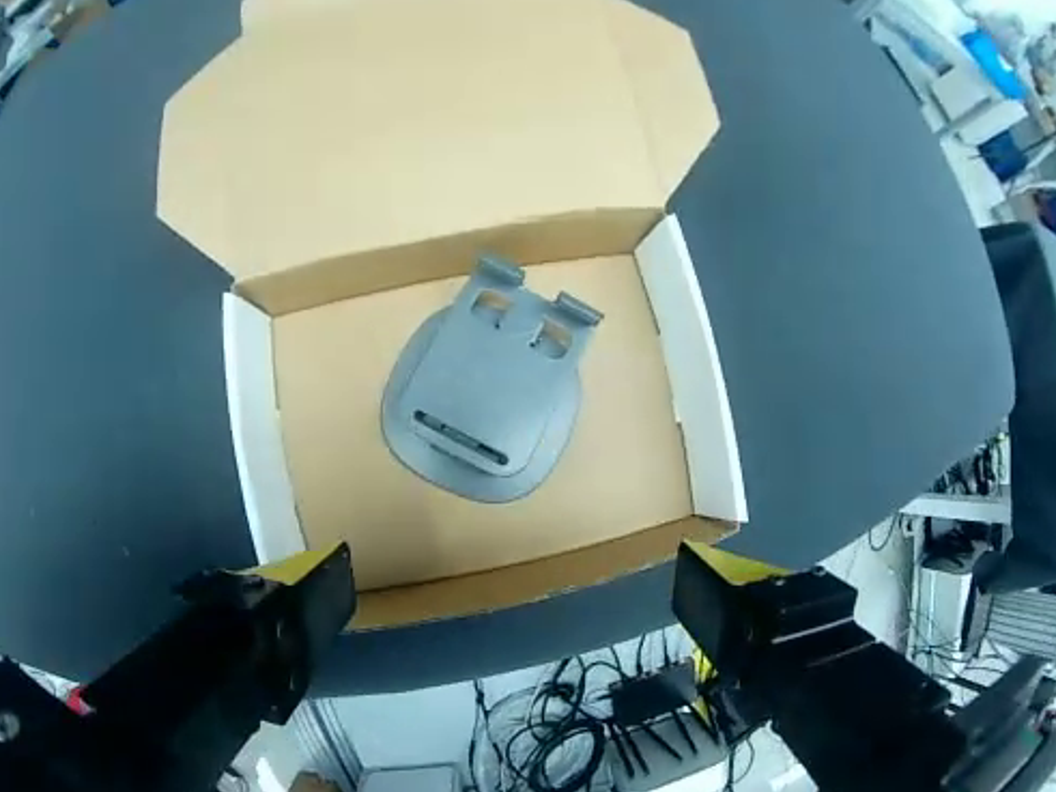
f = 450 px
In this image, is the phone stand narrower than 10 centimetres?
A: Yes
B: No
Answer:
A: Yes
Distance of the plain brown cardboard box @ (431, 97) relative to the phone stand @ (480, 401)?
A: 14 centimetres
B: 21 centimetres
Answer:
A: 14 centimetres
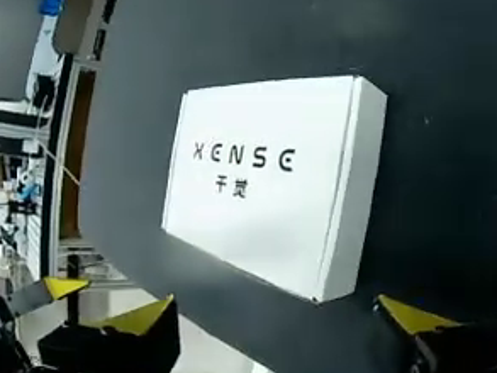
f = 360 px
In this image, is the box narrower than 9.3 centimetres?
A: Yes
B: No
Answer:
B: No
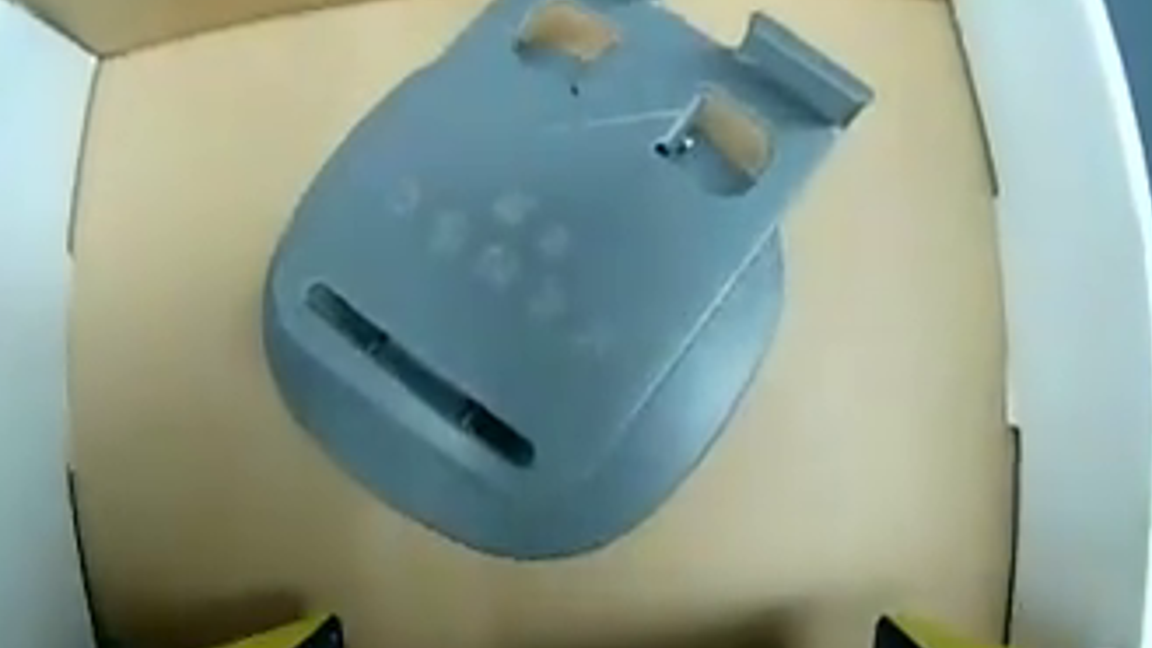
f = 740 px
In this image, is the grey metal phone stand narrower than 10 centimetres?
A: No
B: Yes
Answer:
B: Yes
